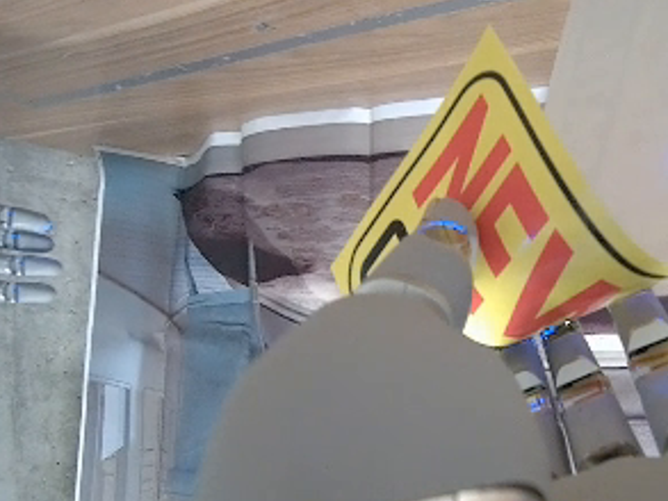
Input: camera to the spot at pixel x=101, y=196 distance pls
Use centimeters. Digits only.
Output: 94.3
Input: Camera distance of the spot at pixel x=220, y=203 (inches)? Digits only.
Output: 33.7
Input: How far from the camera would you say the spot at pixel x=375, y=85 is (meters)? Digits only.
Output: 0.603
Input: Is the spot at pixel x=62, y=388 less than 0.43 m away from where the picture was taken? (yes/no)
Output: No
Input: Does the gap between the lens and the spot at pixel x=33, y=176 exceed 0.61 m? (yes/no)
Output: Yes
